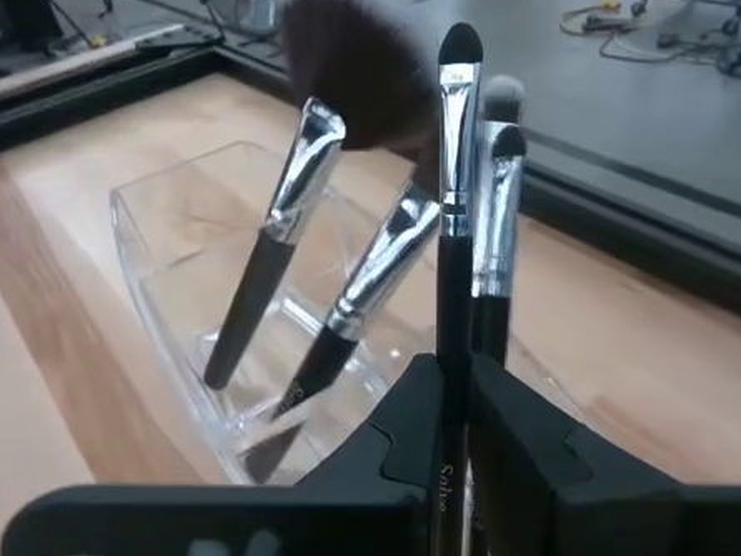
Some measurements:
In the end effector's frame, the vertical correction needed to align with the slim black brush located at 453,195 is 3.5cm up.
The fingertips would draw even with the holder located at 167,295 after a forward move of 14.4cm.
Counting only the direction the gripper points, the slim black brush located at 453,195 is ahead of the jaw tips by 0.7cm.
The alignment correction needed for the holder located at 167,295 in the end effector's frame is 12.2cm left and 4.0cm down.
